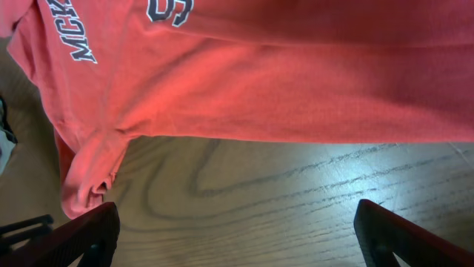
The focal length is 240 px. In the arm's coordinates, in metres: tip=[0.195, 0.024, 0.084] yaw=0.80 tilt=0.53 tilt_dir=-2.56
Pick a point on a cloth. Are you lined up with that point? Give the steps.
Cloth: at (274, 70)
Where the gripper would land: (301, 144)
Offset right in the image ~ -0.025 m
Offset up in the image ~ 0.051 m
Image right, in the arm's axes = (cos(yaw), sin(yaw)) = (cos(0.80), sin(0.80)) = (0.697, 0.717)
Image up, in the arm's axes = (-sin(yaw), cos(yaw)) = (-0.717, 0.697)
Move = offset right * image right + offset up * image up = -0.025 * (0.697, 0.717) + 0.051 * (-0.717, 0.697) = (-0.054, 0.018) m
Goal = tip + move = (0.195, 0.024) + (-0.054, 0.018) = (0.141, 0.042) m
Distance to move = sqrt((-0.054)**2 + 0.018**2) = 0.057 m
Lined up (within 0.02 m)? 0.057 >= 0.02, so no
